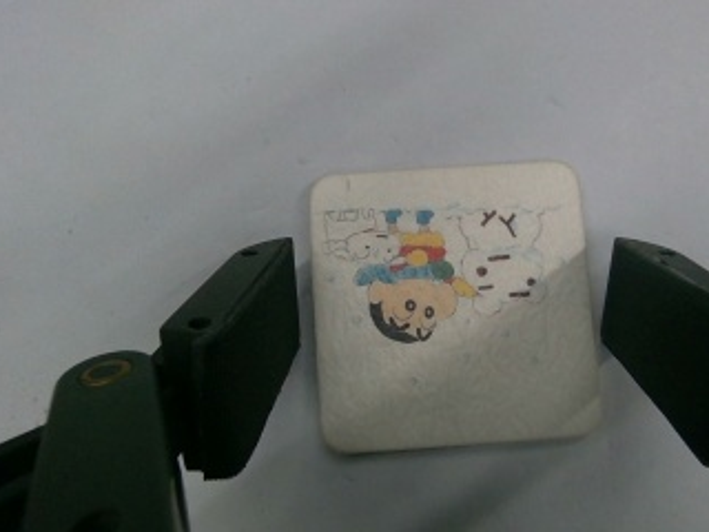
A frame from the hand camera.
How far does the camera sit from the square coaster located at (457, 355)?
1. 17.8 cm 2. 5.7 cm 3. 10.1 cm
3
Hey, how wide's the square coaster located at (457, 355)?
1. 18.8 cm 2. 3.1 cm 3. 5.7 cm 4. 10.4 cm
3
